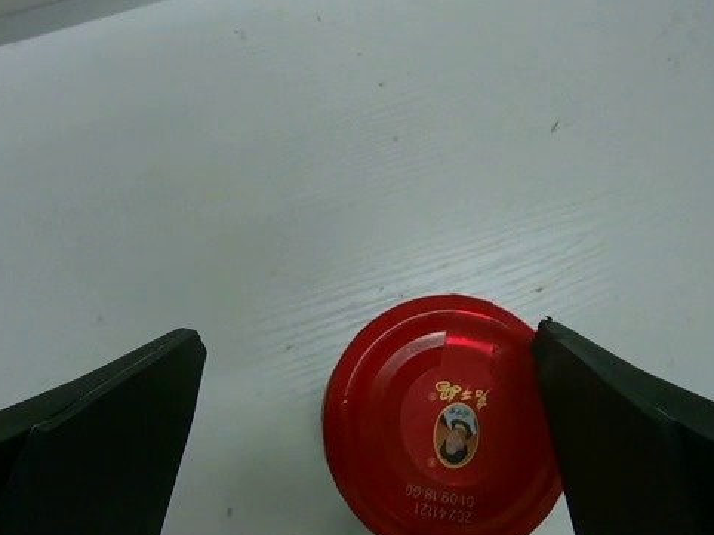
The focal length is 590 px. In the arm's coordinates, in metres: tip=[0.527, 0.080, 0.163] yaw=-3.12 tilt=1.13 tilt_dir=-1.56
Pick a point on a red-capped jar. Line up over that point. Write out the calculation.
Red-capped jar: pixel (443, 426)
Going straight down, the gripper lands at: (366, 341)
Error right in the picture ≈ 0.020 m
Error up in the picture ≈ -0.021 m
Picture right, in the arm's axes = (cos(yaw), sin(yaw)) = (cos(-3.12), sin(-3.12)) = (-1.000, -0.022)
Picture up, in the arm's axes = (-sin(yaw), cos(yaw)) = (0.022, -1.000)
Move = error right * picture right + error up * picture up = 0.020 * (-1.000, -0.022) + (-0.021) * (0.022, -1.000) = (-0.020, 0.021) m
Goal = tip + move = (0.527, 0.080) + (-0.020, 0.021) = (0.507, 0.101) m
Distance to move = sqrt((-0.020)^2 + 0.021^2) = 0.029 m
Lined up to begin with (within 0.02 m)? 0.029 >= 0.02, so no
